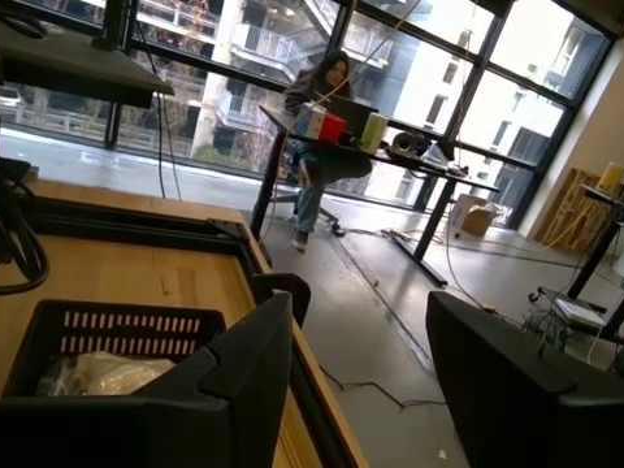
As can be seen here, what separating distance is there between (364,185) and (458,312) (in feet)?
13.464

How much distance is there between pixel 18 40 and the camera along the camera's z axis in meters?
0.865

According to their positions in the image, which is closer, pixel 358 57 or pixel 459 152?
pixel 358 57

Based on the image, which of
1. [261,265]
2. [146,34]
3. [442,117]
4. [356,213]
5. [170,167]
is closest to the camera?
[261,265]

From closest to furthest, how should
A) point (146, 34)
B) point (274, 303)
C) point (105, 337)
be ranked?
1. point (274, 303)
2. point (105, 337)
3. point (146, 34)

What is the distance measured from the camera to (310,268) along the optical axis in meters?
2.669

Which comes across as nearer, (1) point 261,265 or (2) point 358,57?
(1) point 261,265

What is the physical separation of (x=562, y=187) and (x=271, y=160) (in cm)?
388.2

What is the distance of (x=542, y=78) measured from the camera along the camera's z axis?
4.340 meters

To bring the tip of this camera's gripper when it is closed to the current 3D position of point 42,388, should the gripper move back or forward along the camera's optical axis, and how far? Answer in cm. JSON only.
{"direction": "forward", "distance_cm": 19.3}

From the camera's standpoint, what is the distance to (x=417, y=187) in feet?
14.293

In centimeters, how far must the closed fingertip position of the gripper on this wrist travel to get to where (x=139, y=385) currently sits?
27.1

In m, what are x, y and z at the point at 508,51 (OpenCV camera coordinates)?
(1.955, -1.812, 4.075)

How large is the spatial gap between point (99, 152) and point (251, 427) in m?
3.642

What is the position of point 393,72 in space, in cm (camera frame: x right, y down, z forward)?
(74.0, -146.6, 377.8)

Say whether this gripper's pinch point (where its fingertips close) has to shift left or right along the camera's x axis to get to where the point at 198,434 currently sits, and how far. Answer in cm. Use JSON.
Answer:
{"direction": "left", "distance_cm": 2.7}

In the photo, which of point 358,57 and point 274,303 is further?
point 358,57

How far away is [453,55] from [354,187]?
1541mm

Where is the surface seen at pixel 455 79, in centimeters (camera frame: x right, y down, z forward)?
(139.1, -148.8, 400.2)

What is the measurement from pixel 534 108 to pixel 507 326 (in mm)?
5241

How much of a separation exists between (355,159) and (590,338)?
2.079 meters

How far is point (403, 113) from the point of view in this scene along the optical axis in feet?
13.054

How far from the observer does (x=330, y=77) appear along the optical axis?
272.3cm

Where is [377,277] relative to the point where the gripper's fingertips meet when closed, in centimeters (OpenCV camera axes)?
(43.6, 27.7, 274.5)

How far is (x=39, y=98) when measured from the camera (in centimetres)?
314.5

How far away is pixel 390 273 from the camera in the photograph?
9.809 feet

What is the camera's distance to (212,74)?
334.7 centimetres
